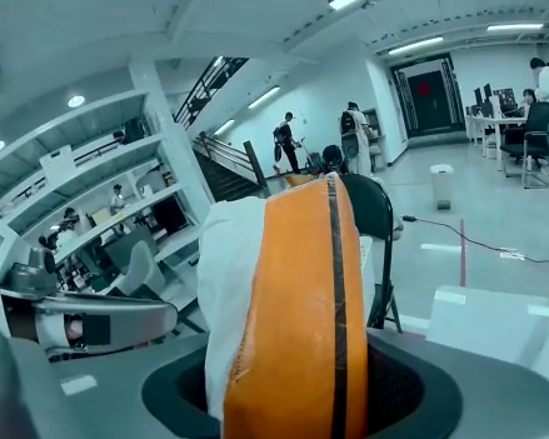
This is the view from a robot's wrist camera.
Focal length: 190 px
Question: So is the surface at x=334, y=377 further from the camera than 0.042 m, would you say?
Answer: yep

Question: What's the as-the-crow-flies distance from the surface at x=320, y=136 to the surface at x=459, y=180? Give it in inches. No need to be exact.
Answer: 126

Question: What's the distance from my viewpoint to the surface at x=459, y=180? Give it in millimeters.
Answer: 1780

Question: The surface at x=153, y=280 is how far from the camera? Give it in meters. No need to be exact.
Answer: 0.93

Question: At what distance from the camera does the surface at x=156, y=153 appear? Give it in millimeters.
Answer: 1728

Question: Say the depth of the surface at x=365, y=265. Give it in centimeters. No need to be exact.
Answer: 41

